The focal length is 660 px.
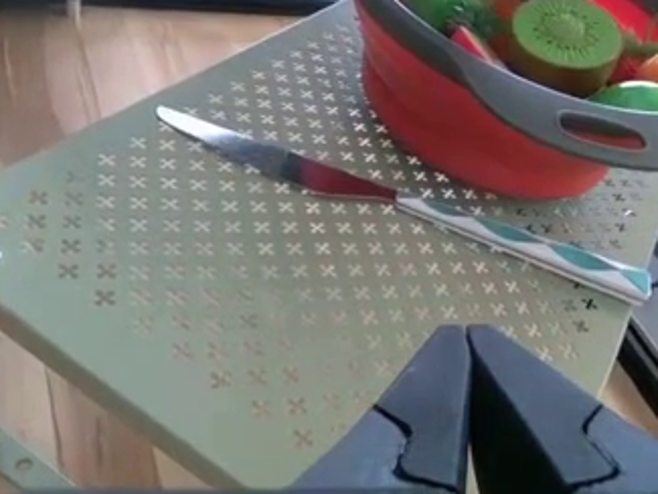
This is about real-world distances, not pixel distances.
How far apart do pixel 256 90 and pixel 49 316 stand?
153 mm

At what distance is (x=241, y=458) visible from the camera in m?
0.198

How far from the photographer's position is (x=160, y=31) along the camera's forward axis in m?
0.607

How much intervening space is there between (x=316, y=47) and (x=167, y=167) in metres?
0.131

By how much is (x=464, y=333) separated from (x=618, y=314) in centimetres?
20.4

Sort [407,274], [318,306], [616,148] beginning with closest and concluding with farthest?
1. [616,148]
2. [318,306]
3. [407,274]

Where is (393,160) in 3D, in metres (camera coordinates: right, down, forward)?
(0.032, -0.041, 0.311)

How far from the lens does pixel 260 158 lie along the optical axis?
0.286 metres

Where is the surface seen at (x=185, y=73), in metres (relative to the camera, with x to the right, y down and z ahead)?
(-0.120, -0.148, 0.575)

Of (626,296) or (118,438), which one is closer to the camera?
(626,296)

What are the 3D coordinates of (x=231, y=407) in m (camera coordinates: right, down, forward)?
(-0.029, 0.050, 0.209)

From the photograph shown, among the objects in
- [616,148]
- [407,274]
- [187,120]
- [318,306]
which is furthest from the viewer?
[187,120]

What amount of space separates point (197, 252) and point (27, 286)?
0.056m

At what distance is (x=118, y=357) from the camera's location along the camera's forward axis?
21.3 cm

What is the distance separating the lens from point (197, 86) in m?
0.313

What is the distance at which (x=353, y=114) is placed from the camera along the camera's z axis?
12.90 inches

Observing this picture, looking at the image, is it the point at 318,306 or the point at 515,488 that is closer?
the point at 515,488

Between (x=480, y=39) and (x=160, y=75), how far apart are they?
1.158ft

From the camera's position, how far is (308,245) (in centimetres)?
26.3

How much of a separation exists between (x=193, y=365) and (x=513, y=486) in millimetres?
156

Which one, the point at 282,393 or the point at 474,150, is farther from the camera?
the point at 474,150

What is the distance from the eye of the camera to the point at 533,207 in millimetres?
308

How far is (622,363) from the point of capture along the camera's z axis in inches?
17.99
